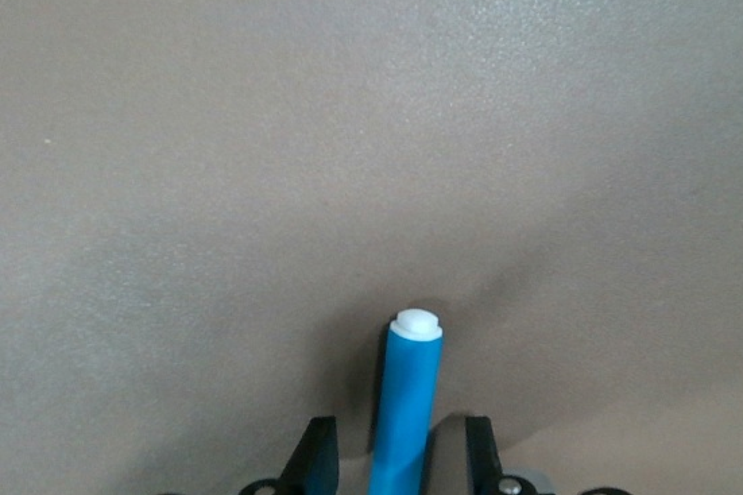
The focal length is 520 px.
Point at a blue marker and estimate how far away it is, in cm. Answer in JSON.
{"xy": [414, 340], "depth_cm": 14.1}
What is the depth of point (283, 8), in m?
0.143
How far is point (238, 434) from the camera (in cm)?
16.3
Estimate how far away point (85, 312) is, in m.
0.155
